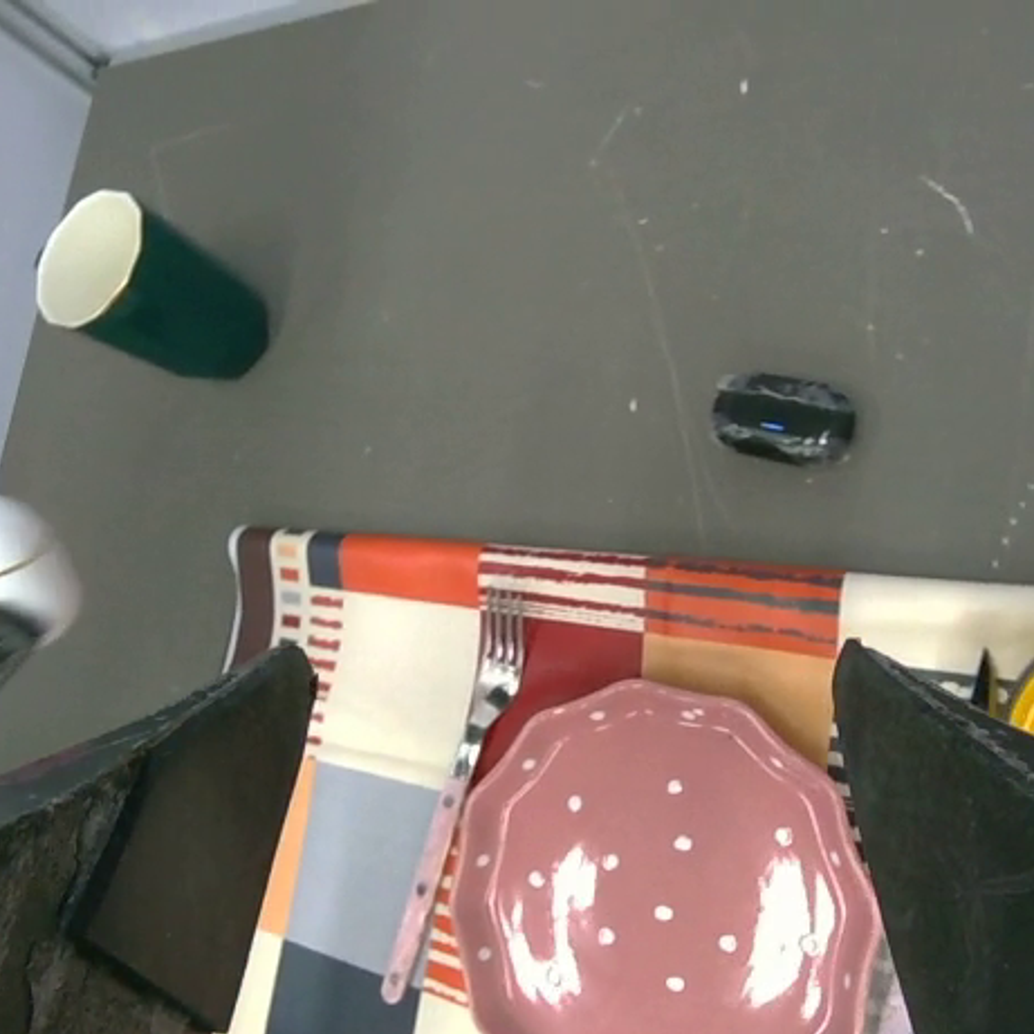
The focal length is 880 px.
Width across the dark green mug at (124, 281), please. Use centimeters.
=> approximately 7.4 centimetres
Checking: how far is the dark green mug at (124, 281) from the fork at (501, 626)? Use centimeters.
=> approximately 27.8 centimetres
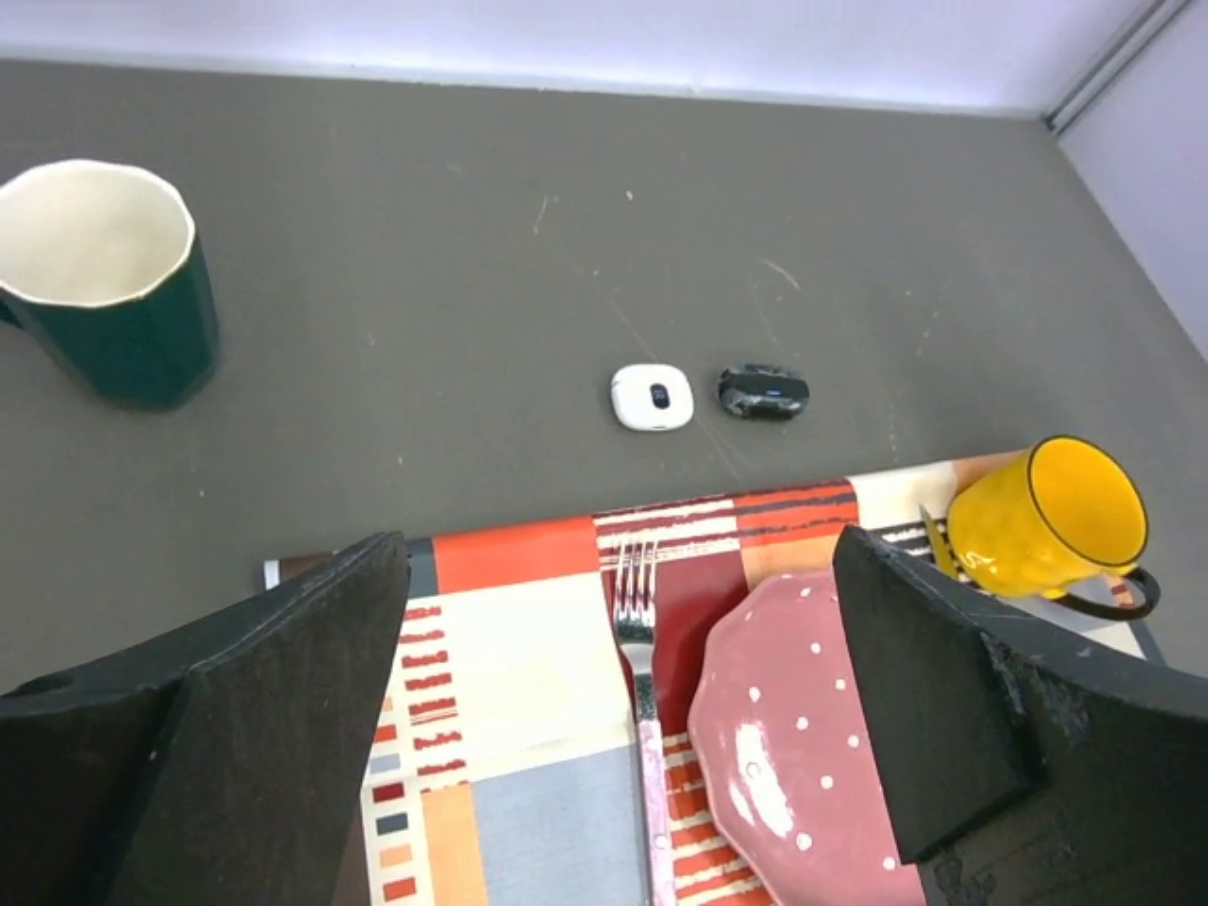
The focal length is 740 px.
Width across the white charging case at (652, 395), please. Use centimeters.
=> approximately 5.3 centimetres
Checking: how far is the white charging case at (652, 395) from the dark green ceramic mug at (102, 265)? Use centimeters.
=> approximately 30.3 centimetres
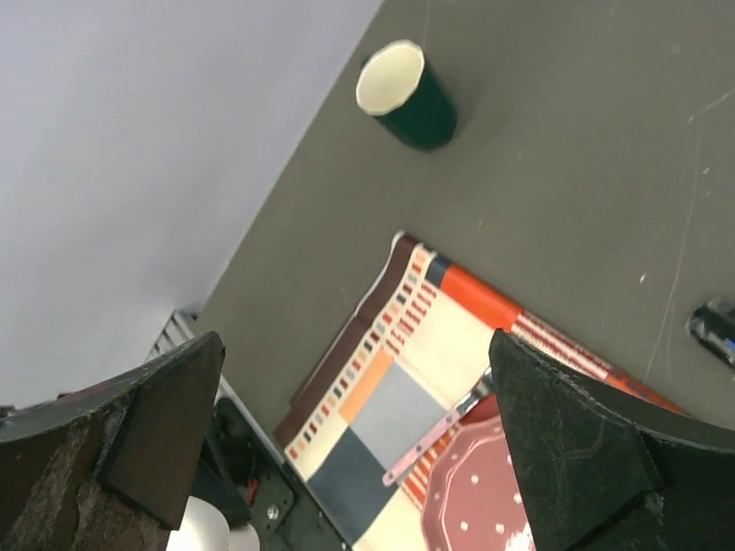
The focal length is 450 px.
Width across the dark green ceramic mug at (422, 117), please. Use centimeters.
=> approximately 7.9 centimetres
